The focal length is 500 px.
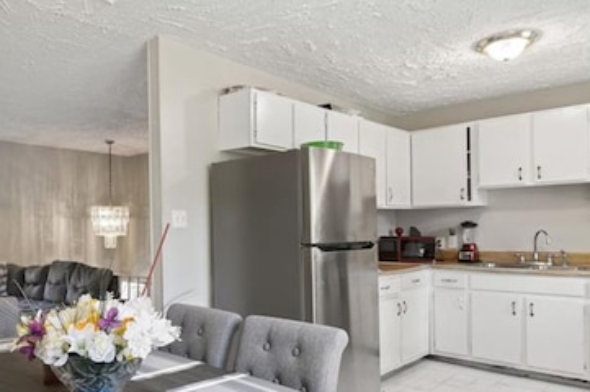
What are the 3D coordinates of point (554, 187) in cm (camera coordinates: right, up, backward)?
(216, 5, -461)

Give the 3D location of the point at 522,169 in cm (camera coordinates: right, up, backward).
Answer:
(183, 20, -446)

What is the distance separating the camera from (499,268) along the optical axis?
13.9ft

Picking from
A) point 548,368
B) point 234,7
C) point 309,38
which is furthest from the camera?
point 548,368

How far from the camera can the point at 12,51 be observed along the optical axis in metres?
3.12

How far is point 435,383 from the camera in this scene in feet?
12.9

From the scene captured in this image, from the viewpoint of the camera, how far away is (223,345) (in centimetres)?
192

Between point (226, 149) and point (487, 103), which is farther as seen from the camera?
point (487, 103)

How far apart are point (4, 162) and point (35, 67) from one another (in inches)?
124

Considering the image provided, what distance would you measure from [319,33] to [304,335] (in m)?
2.05

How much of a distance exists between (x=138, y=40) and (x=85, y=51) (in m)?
0.42

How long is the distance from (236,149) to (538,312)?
2.63 m

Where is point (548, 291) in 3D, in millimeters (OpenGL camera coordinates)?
(1873, -739, -4009)

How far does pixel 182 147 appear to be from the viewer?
3146 millimetres

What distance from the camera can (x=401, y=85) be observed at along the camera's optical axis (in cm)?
435

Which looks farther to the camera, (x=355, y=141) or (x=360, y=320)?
(x=355, y=141)

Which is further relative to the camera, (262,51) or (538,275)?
(538,275)

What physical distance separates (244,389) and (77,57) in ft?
9.03

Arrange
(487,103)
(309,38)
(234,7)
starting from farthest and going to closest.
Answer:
1. (487,103)
2. (309,38)
3. (234,7)

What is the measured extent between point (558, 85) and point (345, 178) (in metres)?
2.50

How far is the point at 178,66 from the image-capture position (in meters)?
3.15

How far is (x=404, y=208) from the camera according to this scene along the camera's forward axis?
5.02m

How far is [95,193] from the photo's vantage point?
709 centimetres
